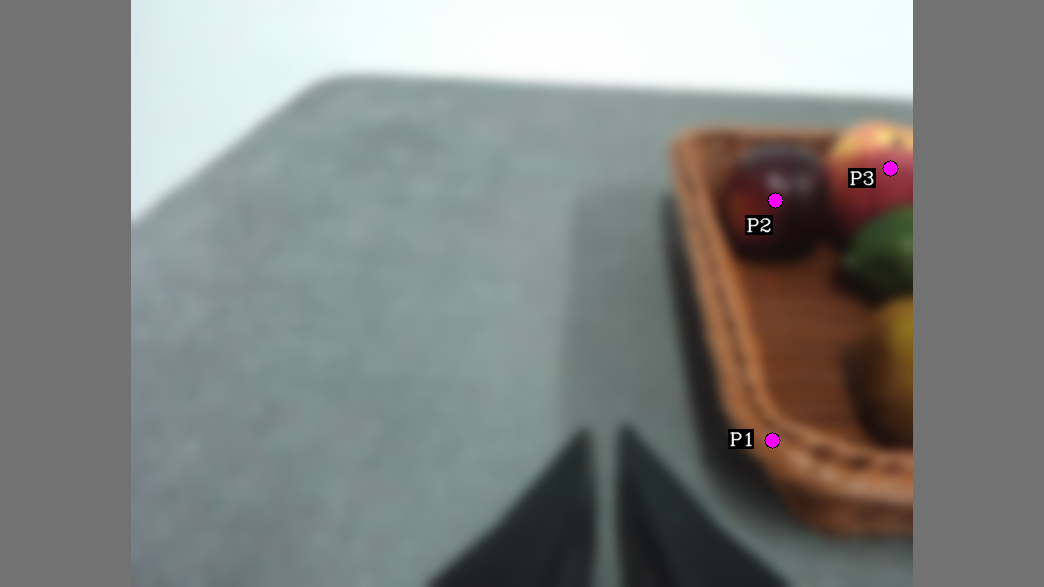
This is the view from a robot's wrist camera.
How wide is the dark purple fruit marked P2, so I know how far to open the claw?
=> 61 mm
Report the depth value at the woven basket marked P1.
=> 203 mm
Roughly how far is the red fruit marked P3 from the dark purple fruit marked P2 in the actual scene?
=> 64 mm
